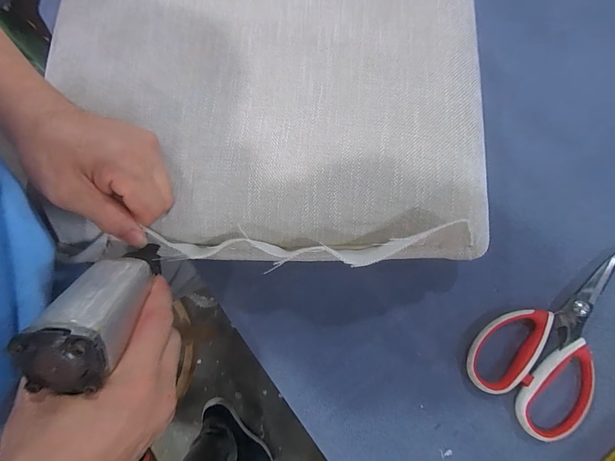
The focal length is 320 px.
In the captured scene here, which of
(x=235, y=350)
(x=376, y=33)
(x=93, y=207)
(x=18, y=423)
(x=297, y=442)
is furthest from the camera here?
(x=235, y=350)

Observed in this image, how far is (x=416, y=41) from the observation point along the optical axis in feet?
0.951

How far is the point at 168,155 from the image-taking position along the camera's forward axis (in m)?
0.301

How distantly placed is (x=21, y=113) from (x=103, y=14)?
6.65 inches

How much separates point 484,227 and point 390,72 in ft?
0.520

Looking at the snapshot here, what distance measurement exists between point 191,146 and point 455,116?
23.8 centimetres

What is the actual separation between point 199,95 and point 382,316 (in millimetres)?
274

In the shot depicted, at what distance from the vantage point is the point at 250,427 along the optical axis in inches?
36.15

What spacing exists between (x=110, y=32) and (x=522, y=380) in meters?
0.510

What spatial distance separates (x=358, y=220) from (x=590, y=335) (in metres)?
0.241

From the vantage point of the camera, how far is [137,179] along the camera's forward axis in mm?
244

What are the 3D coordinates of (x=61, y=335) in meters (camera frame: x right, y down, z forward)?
(-0.133, 0.057, 0.169)

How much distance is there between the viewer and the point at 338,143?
0.907 ft

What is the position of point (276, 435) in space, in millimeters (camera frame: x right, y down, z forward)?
(-92, 601, 911)

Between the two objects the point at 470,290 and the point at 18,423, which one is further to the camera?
the point at 470,290

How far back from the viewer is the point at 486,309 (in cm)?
29.8

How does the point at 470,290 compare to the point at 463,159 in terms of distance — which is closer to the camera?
the point at 463,159

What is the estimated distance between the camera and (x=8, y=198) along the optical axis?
25.3cm

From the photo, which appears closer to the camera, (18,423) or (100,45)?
(18,423)

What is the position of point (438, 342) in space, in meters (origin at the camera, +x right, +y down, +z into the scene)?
(0.123, 0.105, 0.294)

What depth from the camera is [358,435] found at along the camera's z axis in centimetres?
28.0

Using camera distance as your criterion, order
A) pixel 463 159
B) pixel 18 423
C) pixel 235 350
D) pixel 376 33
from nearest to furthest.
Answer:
pixel 18 423 → pixel 463 159 → pixel 376 33 → pixel 235 350

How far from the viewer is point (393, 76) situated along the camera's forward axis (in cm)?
28.4
